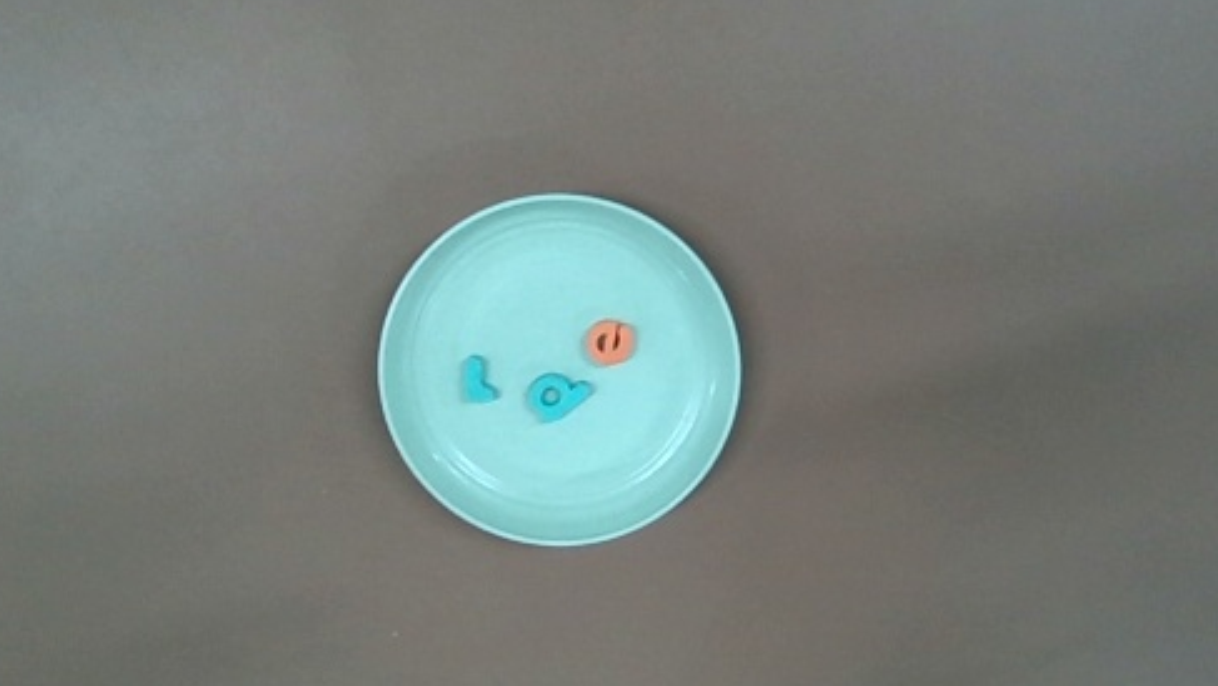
The estimated width of the blue plate is 19.8 cm.
The blue plate sits 56.4 cm from the camera.
